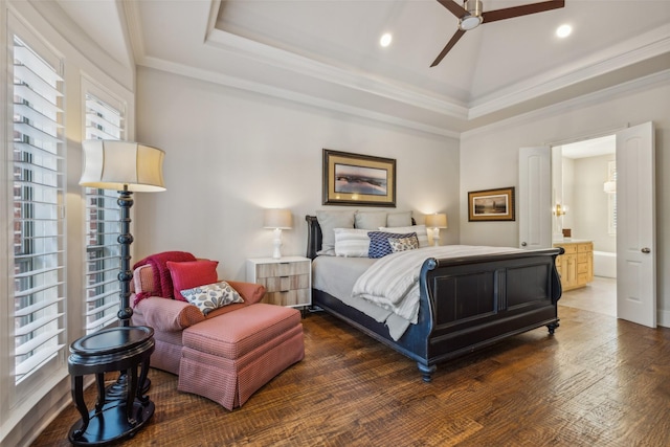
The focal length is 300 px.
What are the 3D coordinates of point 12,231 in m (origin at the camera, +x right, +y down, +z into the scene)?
(-1.56, 0.04, 1.46)

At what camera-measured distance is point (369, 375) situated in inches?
91.1

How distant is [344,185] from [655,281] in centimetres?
383

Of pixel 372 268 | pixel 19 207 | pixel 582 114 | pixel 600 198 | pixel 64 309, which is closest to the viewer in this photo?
pixel 19 207

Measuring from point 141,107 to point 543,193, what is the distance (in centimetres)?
529

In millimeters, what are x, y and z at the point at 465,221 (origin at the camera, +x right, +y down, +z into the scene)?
(2445, -39, 5688)

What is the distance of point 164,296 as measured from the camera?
2441mm

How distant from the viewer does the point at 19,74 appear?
1.55 metres

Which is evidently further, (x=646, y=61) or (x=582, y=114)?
(x=582, y=114)

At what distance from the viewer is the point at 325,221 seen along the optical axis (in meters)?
4.03

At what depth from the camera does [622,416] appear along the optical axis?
71.2 inches

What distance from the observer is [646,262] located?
3.44 metres

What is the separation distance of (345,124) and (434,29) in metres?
1.59

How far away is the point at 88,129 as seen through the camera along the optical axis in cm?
225

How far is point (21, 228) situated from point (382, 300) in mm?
2280

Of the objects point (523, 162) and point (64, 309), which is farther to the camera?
point (523, 162)

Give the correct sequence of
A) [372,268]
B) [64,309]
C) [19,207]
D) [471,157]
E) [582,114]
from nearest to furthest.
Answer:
[19,207], [64,309], [372,268], [582,114], [471,157]

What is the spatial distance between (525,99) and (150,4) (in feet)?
14.8

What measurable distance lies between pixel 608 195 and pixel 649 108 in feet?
14.7

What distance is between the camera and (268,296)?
341 cm

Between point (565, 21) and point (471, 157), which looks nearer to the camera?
point (565, 21)

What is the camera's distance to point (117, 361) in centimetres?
155

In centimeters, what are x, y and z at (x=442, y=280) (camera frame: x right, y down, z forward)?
(81, 43, 229)
